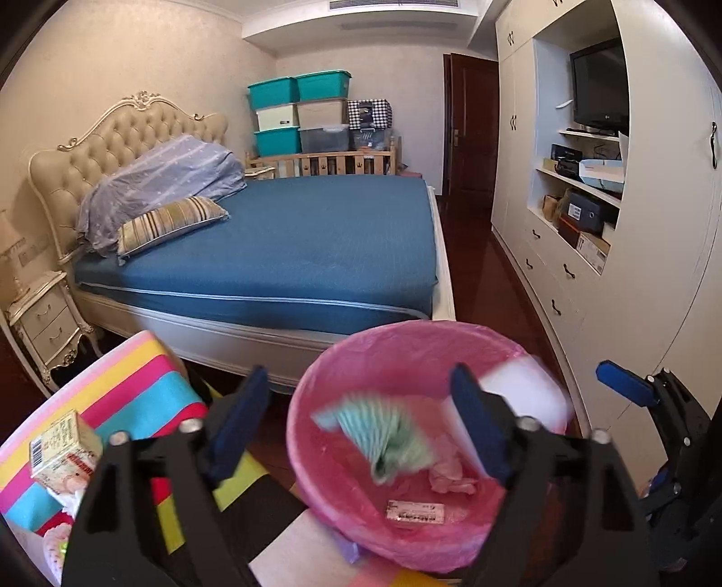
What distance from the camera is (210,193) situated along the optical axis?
1516 millimetres

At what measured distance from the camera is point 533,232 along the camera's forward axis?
1483 millimetres

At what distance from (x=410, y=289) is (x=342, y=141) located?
2.591 m

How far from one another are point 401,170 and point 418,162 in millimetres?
447

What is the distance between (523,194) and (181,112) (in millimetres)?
2827

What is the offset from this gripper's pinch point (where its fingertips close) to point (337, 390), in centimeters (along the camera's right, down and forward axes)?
(-2.4, 6.0, 14.3)

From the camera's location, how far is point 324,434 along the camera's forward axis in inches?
8.85

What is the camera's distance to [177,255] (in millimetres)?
856

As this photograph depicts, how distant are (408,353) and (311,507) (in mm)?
199

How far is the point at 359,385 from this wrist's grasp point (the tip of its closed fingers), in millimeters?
180

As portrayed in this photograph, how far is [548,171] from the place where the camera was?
1.279 m

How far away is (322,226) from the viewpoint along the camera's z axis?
3.261ft

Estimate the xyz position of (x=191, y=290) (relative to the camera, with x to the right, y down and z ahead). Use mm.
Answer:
(-548, -24, 781)

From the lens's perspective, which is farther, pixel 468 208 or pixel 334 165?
pixel 468 208

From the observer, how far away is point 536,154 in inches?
54.63

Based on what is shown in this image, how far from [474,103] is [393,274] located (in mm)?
3247

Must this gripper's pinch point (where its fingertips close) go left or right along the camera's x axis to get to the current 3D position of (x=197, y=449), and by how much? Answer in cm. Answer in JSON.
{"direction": "left", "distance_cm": 5.1}

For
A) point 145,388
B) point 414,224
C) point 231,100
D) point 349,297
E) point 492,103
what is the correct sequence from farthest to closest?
point 492,103 > point 231,100 > point 414,224 > point 349,297 > point 145,388

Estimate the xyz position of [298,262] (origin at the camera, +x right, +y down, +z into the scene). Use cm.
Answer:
(-17.5, -9.8, 75.8)

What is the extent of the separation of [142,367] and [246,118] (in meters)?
3.402

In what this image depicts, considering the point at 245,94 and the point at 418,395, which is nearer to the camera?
the point at 418,395

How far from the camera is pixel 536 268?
1454 mm

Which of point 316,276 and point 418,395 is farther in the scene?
point 316,276

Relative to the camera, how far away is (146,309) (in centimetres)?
88.8

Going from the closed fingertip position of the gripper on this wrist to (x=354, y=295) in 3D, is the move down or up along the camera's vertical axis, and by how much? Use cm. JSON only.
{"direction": "up", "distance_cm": 4.2}

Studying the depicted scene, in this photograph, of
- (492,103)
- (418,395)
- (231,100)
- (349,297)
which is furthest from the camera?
(492,103)

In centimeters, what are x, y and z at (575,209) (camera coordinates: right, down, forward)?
(102.9, -42.4, 99.8)
